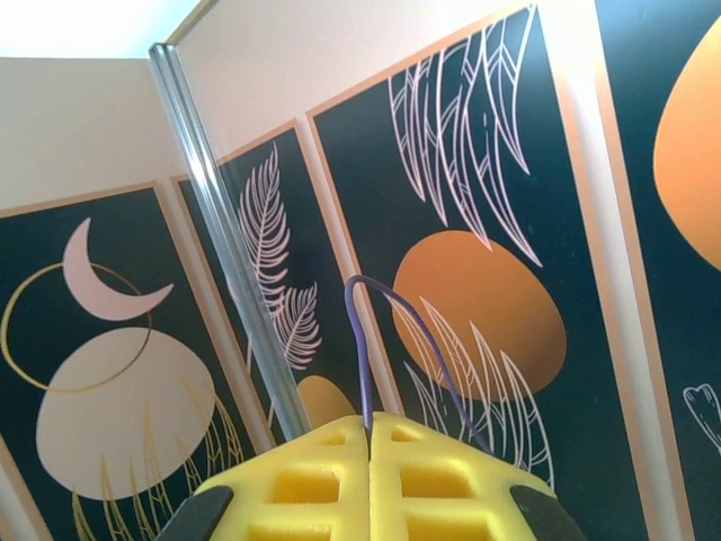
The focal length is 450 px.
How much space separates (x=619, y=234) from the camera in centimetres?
40.9

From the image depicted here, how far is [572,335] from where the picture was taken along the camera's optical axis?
470mm

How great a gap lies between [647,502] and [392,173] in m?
0.467

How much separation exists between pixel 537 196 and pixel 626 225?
3.33 inches

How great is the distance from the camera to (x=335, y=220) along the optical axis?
2.105 ft

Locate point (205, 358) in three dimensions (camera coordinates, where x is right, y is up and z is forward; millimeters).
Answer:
(-269, -146, 773)

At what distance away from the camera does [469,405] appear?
0.595 meters

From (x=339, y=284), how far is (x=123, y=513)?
1.549 feet

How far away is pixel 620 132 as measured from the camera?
1.251 feet

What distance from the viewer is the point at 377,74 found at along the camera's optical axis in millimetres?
516

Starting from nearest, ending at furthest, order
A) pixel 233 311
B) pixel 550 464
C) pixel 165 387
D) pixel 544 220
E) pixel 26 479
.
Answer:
pixel 544 220, pixel 550 464, pixel 26 479, pixel 165 387, pixel 233 311

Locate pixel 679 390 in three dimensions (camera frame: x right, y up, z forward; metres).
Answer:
(0.305, -0.110, 0.420)

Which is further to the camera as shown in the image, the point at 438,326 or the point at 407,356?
the point at 407,356

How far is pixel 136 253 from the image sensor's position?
70.6cm

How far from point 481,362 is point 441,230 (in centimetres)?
17.5

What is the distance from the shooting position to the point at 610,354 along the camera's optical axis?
45.2 centimetres

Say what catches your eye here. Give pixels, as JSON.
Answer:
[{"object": "thin purple cable", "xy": [363, 338]}]

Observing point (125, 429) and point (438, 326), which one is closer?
point (438, 326)
